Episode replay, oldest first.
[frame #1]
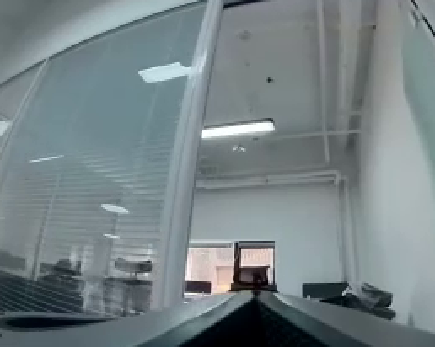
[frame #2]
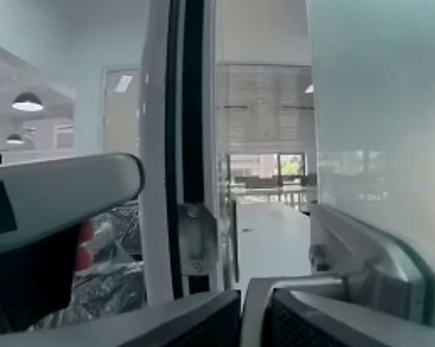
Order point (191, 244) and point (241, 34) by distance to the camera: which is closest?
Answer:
point (191, 244)
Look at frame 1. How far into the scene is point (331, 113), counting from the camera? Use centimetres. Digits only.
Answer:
366
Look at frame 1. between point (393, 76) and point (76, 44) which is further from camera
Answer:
point (393, 76)
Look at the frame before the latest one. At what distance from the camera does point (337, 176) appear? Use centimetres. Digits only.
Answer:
402
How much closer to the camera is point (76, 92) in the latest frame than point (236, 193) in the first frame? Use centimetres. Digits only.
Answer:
184
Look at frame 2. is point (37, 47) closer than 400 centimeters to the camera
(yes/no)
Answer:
yes
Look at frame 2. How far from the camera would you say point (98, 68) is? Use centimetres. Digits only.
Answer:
310
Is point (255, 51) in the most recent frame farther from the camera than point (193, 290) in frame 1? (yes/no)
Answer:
no
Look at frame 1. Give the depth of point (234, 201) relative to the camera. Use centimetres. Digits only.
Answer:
495
